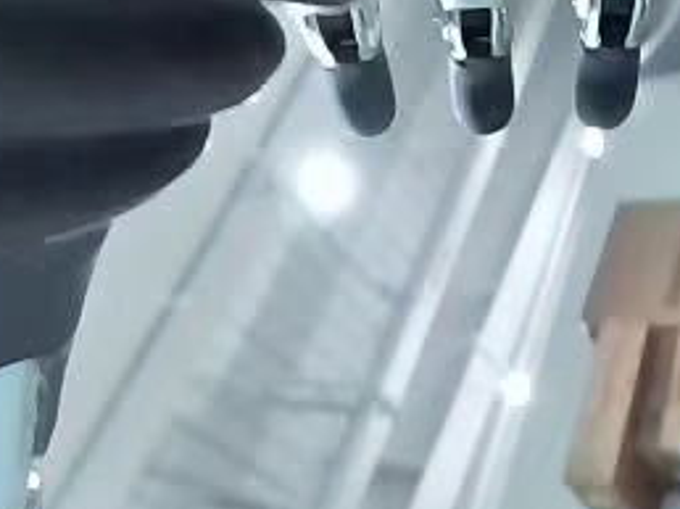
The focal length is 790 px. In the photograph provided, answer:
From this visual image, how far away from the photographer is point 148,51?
7.2 cm

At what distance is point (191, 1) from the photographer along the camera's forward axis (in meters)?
0.071

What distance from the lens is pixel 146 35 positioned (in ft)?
0.232

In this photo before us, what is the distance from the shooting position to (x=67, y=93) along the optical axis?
0.232 ft
